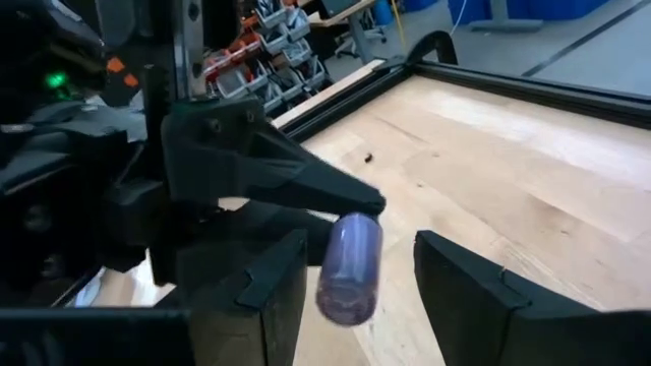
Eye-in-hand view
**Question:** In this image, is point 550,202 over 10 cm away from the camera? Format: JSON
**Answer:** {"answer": true}

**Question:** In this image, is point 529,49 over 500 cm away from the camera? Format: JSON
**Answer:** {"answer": false}

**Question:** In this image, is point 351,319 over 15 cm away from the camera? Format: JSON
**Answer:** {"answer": false}

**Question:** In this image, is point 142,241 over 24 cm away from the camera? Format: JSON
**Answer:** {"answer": false}

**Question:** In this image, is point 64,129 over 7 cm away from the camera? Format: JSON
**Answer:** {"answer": true}

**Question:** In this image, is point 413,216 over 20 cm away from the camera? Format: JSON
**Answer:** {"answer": true}

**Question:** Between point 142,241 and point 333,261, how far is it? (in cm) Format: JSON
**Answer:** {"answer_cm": 7.7}

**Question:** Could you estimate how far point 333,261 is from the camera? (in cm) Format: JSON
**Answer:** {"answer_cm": 9.5}

